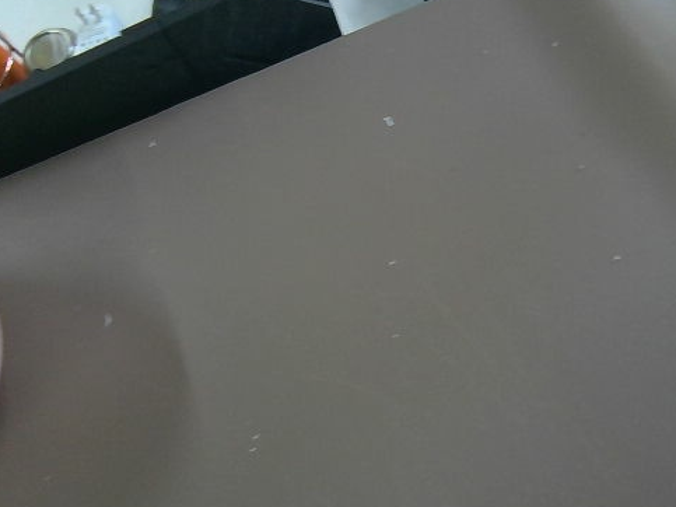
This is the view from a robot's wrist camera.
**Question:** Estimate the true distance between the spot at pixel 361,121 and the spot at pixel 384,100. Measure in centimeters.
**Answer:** 2.0 centimeters

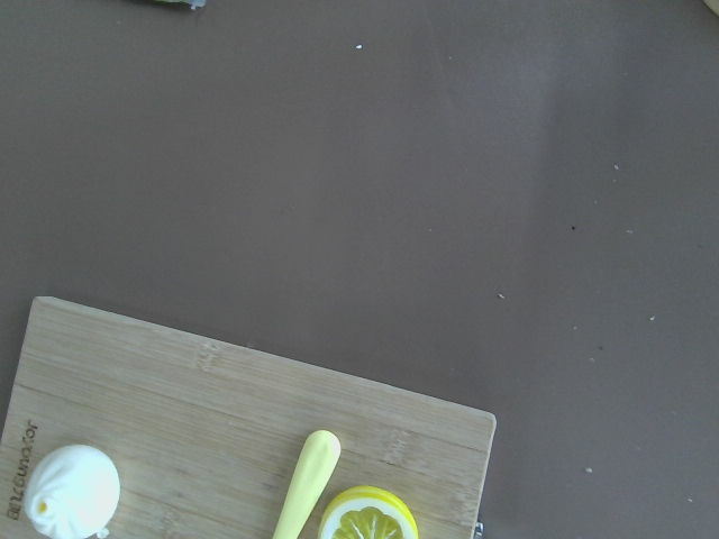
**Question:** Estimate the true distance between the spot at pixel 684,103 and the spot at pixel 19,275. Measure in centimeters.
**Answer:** 47.4 centimeters

